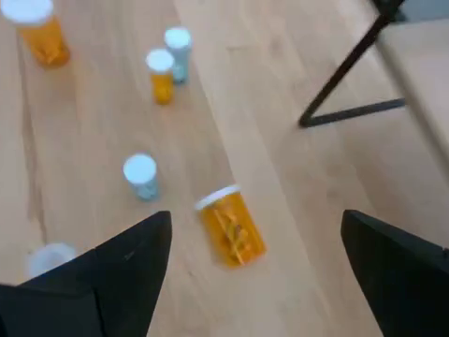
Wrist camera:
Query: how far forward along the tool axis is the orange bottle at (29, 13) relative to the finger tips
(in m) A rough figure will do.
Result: 0.22 metres
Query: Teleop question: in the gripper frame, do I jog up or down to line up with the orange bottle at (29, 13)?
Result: up
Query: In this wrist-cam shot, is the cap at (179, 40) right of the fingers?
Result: no
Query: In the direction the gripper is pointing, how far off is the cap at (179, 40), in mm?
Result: 232 millimetres
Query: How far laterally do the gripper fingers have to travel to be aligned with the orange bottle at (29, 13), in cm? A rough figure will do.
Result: left: 20 centimetres
